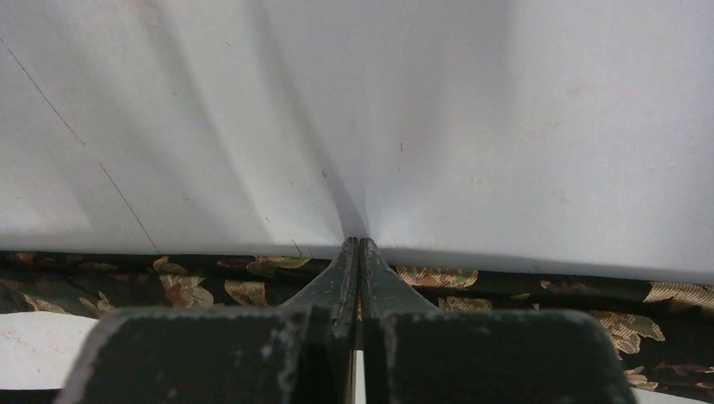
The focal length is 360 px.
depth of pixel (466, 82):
11.6 centimeters
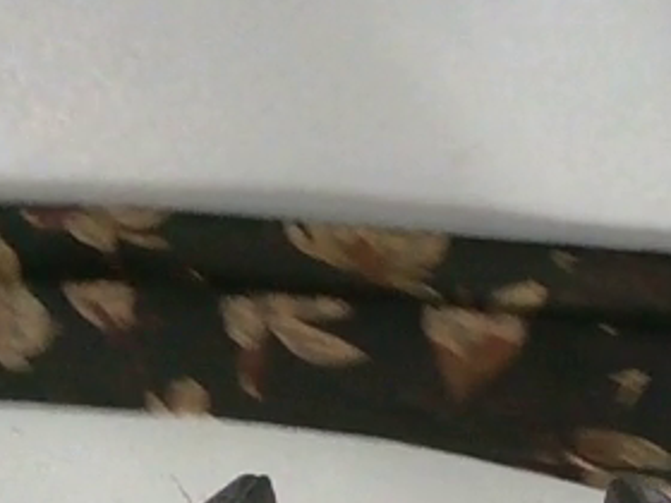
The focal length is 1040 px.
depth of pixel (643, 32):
20.7 centimeters
